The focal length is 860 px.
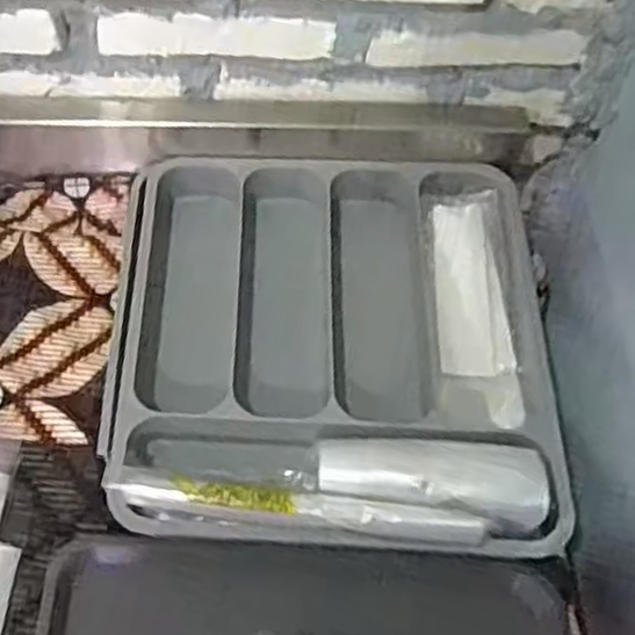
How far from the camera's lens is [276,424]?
66.7cm

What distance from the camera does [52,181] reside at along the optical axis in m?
0.80

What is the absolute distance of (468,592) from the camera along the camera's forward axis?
0.64 metres

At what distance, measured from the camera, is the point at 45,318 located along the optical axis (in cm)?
74.8

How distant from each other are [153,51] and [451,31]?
253 mm

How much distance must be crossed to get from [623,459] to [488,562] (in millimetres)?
188

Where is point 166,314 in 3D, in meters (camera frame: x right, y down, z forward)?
(-0.138, -0.004, 0.756)

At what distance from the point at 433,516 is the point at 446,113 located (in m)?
0.38

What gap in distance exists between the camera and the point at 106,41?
0.71m

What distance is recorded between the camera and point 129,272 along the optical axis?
0.72 meters

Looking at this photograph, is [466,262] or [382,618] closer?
[382,618]

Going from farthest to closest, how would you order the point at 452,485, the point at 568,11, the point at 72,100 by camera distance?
the point at 72,100, the point at 568,11, the point at 452,485

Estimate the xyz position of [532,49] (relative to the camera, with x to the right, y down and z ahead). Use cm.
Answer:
(17.3, -22.4, 73.1)

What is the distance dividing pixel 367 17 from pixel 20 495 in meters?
0.48

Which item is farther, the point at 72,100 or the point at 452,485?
the point at 72,100

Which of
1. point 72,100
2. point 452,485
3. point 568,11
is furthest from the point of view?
point 72,100

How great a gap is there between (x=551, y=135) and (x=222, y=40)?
32.6 centimetres

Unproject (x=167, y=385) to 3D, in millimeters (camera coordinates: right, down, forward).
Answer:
(-130, 57, 722)

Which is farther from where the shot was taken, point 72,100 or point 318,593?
point 72,100

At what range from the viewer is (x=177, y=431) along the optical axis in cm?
65.4

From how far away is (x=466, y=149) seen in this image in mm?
826

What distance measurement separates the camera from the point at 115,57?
28.72 inches

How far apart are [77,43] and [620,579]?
65.2 centimetres
